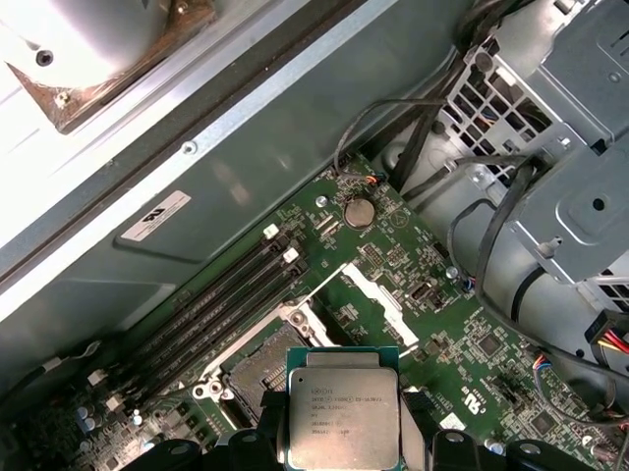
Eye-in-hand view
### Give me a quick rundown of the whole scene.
Looking down into an open metal computer chassis with a green motherboard inside. A gripper at the bottom edge is holding a processor near an open socket, with memory slots to the left of it. Dark cables run along the right side past a vented metal panel.

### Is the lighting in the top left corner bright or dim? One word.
Bright

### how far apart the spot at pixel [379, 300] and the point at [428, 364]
approx. 5.2 cm

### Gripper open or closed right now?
Closed on a part

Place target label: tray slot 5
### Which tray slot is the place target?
The place target is tray slot 5.

